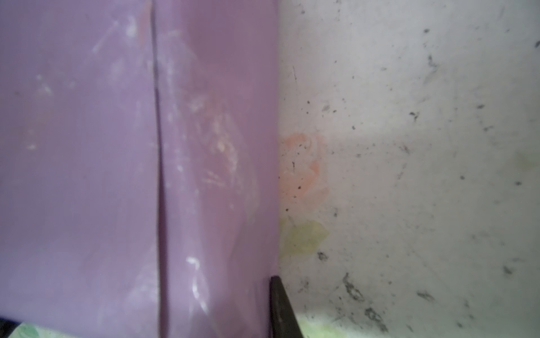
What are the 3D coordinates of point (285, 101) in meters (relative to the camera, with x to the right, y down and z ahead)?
(0.012, -0.044, 0.116)

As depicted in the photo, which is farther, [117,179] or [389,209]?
[389,209]

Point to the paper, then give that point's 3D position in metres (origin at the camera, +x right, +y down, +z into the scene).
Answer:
(131, 175), at (-0.041, -0.001, 0.058)

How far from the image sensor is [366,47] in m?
0.105

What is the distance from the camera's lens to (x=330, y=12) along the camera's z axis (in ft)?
0.362

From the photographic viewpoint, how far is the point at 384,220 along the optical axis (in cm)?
10.0

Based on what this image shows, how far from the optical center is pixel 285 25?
117mm

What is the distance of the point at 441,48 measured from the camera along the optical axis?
95 mm

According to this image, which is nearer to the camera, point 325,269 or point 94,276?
point 94,276

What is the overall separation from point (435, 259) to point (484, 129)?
6.3cm

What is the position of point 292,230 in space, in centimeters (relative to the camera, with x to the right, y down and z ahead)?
(1.6, 2.9, 11.3)

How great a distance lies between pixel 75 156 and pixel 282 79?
0.105 meters

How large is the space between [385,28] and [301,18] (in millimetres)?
47

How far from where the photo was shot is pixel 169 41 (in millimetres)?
54

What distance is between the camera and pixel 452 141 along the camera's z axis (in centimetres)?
9.3

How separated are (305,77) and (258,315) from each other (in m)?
0.116

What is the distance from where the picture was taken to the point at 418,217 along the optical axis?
0.096m

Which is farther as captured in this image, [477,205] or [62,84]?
[477,205]
